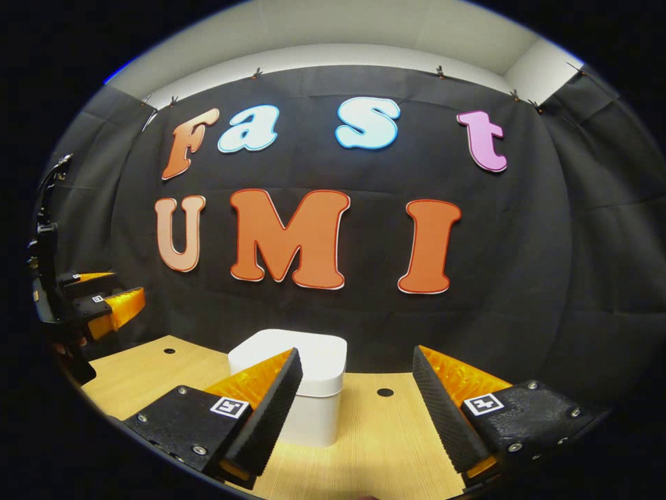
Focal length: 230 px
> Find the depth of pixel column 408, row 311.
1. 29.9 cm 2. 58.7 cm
2. 58.7 cm
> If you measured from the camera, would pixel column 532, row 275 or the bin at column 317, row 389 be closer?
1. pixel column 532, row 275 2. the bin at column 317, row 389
2. the bin at column 317, row 389
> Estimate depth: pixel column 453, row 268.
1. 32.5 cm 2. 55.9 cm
2. 55.9 cm
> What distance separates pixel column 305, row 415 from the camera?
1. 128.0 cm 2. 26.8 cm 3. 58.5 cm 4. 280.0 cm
2. 26.8 cm
